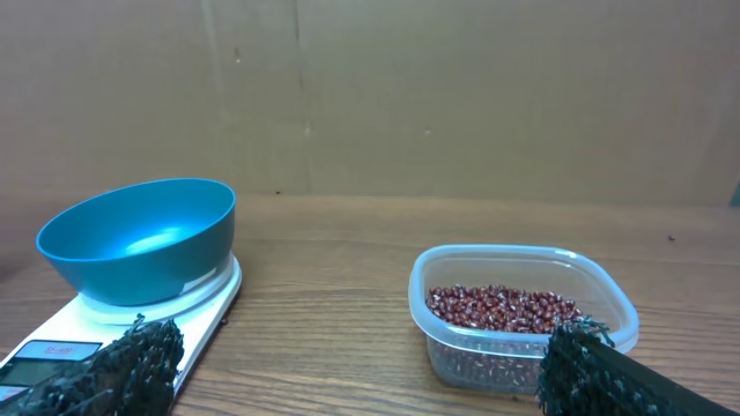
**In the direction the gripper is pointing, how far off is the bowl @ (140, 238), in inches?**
Approx. 11.5 inches.

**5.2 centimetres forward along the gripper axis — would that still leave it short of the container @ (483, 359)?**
Yes.

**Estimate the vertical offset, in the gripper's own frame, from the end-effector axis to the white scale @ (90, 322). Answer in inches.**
Down 6.5 inches.

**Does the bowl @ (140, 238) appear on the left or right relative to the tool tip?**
Left.

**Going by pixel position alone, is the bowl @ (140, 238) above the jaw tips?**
Yes.

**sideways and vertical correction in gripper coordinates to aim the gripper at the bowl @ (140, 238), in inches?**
Left 10.1 inches / down 5.4 inches.

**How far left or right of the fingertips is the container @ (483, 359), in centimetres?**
Right 7.9 centimetres.

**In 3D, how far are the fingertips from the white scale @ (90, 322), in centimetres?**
Approx. 35.3 centimetres.

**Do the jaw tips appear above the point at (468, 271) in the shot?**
No.

